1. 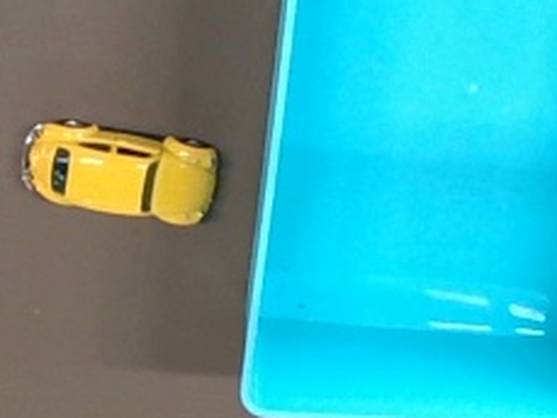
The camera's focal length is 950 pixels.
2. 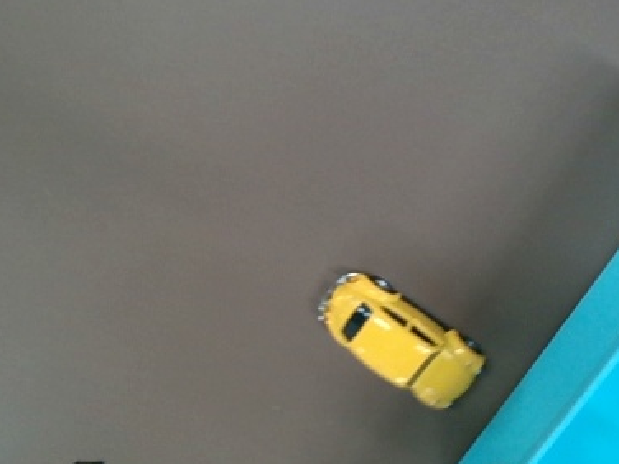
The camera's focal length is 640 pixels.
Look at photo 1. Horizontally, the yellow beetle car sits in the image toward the left.
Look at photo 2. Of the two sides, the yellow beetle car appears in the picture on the right.
